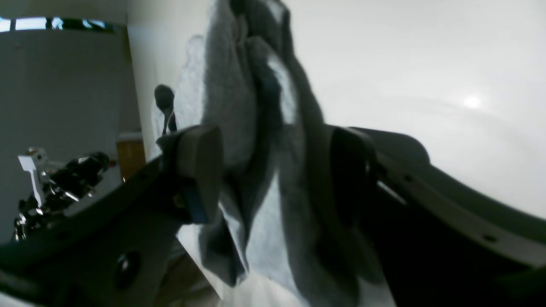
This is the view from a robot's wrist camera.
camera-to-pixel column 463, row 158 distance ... 7 centimeters
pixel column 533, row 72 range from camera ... 6 centimeters
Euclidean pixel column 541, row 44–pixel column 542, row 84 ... 1 centimeter
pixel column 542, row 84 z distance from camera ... 6 centimeters
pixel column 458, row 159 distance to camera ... 7 centimeters
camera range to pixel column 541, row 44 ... 6 centimeters
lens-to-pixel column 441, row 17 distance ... 7 centimeters
